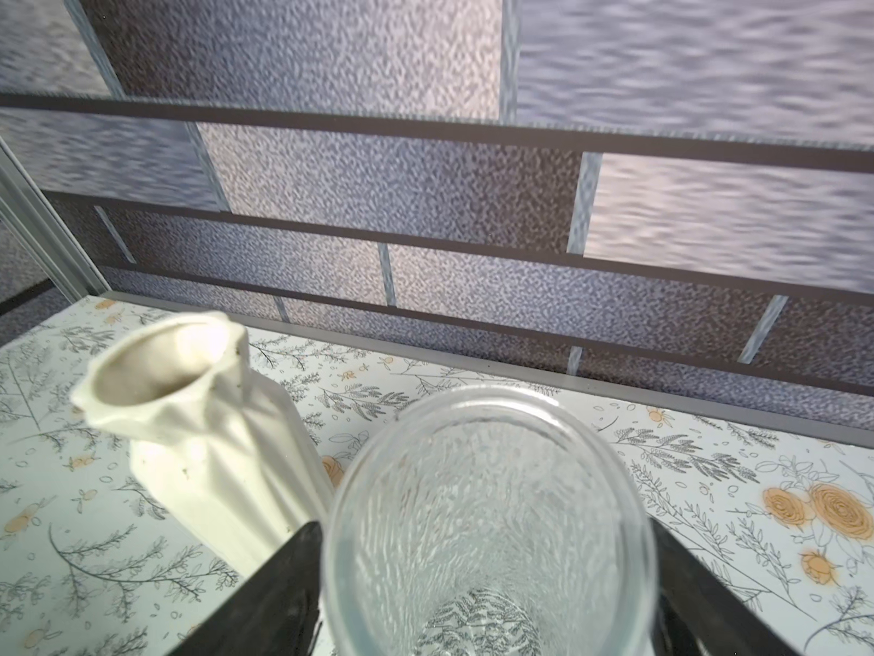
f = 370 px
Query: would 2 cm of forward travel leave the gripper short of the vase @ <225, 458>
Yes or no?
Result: yes
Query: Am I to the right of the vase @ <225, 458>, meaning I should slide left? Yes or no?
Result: yes
